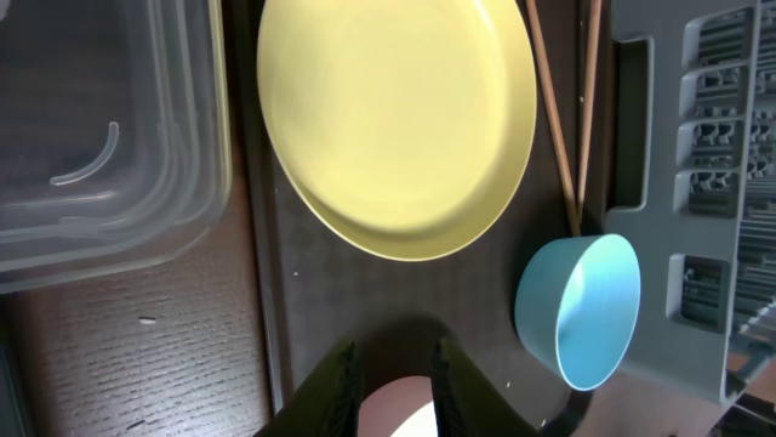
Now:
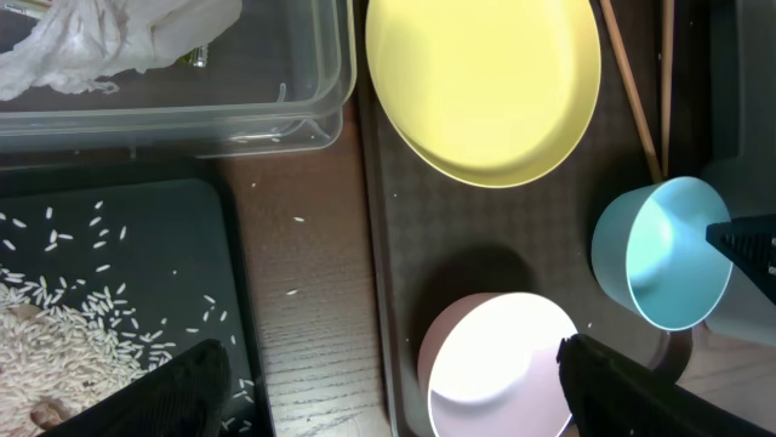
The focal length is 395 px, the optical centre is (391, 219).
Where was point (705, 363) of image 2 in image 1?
[600, 396]
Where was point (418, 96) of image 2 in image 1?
[330, 141]
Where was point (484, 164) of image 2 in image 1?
[406, 226]
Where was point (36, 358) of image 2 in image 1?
out of view
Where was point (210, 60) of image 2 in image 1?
out of view
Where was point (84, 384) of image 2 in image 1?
out of view
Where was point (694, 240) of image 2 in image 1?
[603, 291]
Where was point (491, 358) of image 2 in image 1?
out of view
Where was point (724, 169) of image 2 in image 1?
[626, 218]
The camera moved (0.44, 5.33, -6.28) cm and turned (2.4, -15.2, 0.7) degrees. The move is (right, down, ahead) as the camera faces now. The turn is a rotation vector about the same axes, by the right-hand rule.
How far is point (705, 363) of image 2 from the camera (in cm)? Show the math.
Match in image 1: (600, 396)
Lens distortion: small
Corrected for the turn = (600, 396) rotated by (-2.4, 15.2, -0.7) degrees = (771, 453)
Shift in y = 453 - 363 = 90 px
Pixels from centre = 453 - 219 = 234 px
Depth = (focal length * move down - pixels from centre * move ahead) / shift = (395 * 5.33 - 234 * (-6.28)) / 90 = (2105.35 - (-1469.52)) / 90 = 3574.87 / 90 = 39.7 cm
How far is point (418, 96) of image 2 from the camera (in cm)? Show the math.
Match in image 1: (330, 141)
Lens distortion: small
Corrected for the turn = (330, 141) rotated by (-2.4, 15.2, -0.7) degrees = (435, 159)
Shift in y = 159 - 96 = 63 px
Pixels from centre = 159 - 219 = -60 px
Depth = (focal length * move down - pixels from centre * move ahead) / shift = (395 * 5.33 - (-60) * (-6.28)) / 63 = (2105.35 - 376.8) / 63 = 1728.55 / 63 = 27.4 cm
